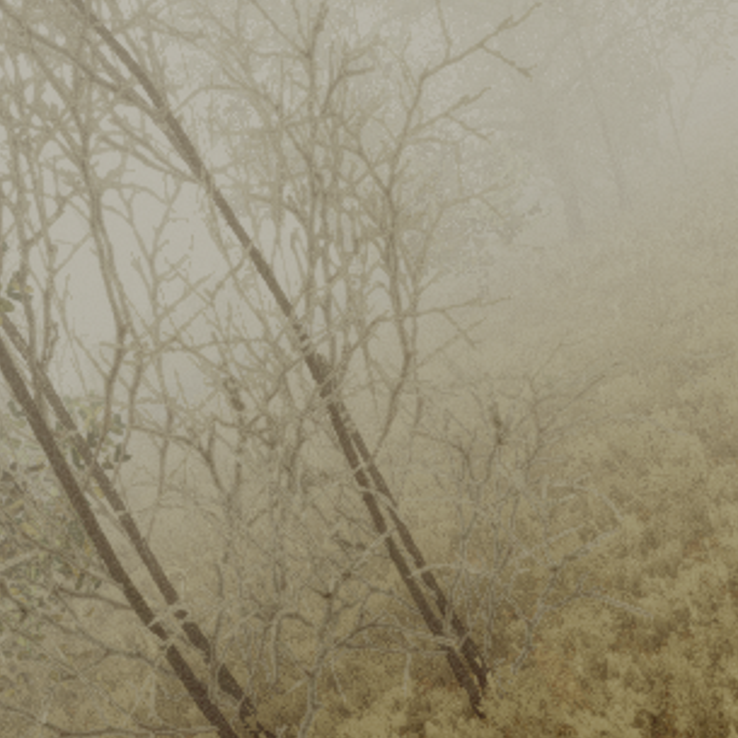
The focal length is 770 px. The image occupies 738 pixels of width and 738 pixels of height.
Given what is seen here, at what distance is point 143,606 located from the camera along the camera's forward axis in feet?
18.1

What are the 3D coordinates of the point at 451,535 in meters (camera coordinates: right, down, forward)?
(0.88, 1.95, 8.90)

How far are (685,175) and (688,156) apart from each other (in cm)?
397

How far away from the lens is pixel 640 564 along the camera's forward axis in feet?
22.9

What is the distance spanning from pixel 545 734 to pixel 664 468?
11.0 ft

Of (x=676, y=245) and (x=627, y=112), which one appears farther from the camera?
(x=627, y=112)

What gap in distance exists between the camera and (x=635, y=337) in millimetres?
11944

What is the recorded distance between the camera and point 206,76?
18723mm

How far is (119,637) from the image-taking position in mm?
9354

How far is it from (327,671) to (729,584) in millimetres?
3485

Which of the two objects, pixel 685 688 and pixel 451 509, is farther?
pixel 451 509

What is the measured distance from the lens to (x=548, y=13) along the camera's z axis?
1652 cm

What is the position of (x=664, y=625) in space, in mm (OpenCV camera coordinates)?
(2254, 2055, 6292)

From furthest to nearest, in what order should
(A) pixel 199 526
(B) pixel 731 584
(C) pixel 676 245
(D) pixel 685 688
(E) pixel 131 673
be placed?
(C) pixel 676 245 > (A) pixel 199 526 > (E) pixel 131 673 > (B) pixel 731 584 > (D) pixel 685 688

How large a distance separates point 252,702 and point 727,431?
5485mm

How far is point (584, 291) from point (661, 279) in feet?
5.92

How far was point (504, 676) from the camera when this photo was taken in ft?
19.2

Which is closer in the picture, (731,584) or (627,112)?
(731,584)

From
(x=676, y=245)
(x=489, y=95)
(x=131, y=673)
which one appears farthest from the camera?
(x=489, y=95)

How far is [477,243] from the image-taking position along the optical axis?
17.1 metres

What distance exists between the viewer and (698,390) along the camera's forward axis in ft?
32.2

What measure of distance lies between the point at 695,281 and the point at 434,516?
699 centimetres
